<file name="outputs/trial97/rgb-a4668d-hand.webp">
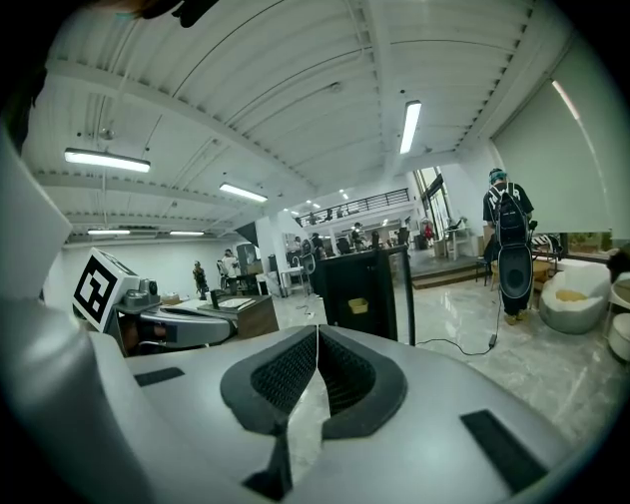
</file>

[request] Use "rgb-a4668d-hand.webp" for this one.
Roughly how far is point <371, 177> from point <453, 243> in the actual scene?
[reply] 2.70m
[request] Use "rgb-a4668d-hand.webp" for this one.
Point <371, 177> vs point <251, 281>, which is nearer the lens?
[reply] Point <371, 177>
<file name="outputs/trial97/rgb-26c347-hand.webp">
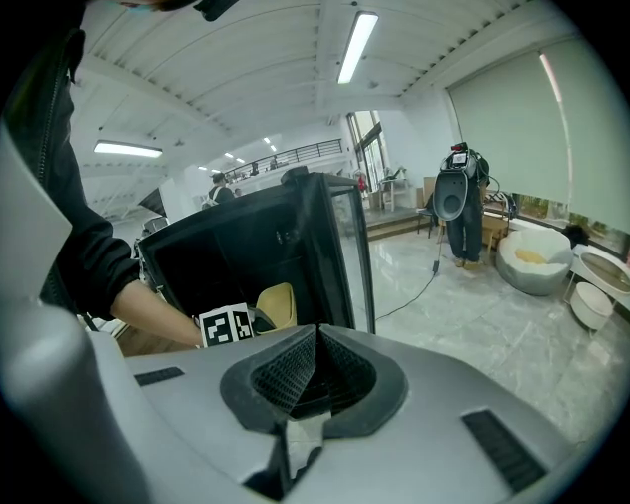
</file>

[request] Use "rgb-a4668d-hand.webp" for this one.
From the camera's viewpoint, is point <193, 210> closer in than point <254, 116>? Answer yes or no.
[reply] No
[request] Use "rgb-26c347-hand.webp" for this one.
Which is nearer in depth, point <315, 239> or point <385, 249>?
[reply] Point <315, 239>
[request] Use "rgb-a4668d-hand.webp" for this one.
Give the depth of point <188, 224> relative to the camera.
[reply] 4.02m
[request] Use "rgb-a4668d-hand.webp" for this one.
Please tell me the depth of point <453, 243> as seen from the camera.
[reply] 2.97m
